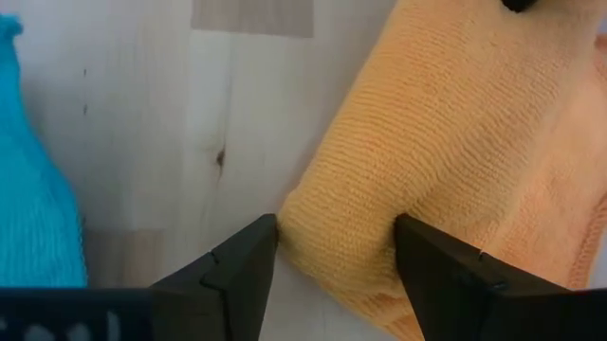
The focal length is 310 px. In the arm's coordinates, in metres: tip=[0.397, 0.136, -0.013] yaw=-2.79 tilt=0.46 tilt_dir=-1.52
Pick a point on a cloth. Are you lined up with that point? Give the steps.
Cloth: at (465, 143)
Spot straight below the gripper: (331, 224)
Gap right in the picture ≈ 0.042 m
Gap up in the picture ≈ 0.028 m
Picture right, in the arm's axes = (cos(yaw), sin(yaw)) = (cos(-2.79), sin(-2.79)) = (-0.939, -0.344)
Picture up, in the arm's axes = (-sin(yaw), cos(yaw)) = (0.344, -0.939)
Move = gap right × picture right + gap up × picture up = 0.042 × (-0.939, -0.344) + 0.028 × (0.344, -0.939) = (-0.030, -0.041) m
Goal = tip + move = (0.397, 0.136) + (-0.030, -0.041) = (0.367, 0.095) m
Distance to move = √((-0.030)² + (-0.041)²) = 0.051 m
Lined up (within 0.02 m)? 0.051 ≥ 0.02, so no
